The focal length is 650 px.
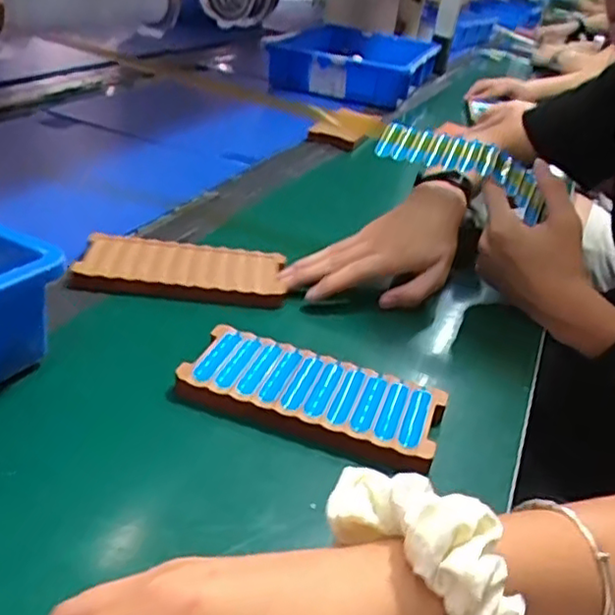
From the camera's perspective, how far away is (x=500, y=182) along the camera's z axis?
1.903 feet

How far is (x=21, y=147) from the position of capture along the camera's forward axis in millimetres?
1113

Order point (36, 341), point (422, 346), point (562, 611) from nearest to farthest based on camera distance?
point (562, 611)
point (36, 341)
point (422, 346)

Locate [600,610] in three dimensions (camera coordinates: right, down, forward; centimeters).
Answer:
(11.6, 12.0, 25.8)

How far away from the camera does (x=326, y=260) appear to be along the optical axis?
0.561 metres

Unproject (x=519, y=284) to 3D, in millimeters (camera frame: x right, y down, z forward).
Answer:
(185, -20, 570)

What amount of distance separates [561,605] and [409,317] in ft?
1.109

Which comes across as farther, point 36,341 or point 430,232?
point 430,232

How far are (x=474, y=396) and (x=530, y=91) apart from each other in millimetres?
911

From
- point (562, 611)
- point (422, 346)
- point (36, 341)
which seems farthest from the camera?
point (422, 346)

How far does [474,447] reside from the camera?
447 millimetres

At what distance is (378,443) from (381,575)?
0.185m

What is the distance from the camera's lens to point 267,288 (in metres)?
0.559

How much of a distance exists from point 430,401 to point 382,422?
0.043 meters

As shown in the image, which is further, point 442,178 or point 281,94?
point 281,94

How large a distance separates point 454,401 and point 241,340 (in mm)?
164

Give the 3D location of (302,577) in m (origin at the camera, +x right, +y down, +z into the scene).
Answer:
(-0.002, 0.092, 0.221)

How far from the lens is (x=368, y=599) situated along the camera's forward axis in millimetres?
215

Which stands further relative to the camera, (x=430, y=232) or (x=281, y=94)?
(x=281, y=94)

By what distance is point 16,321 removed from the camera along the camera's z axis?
15.64 inches

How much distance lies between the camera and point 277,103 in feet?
4.100

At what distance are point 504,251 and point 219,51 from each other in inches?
35.13

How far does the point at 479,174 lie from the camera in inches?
22.97
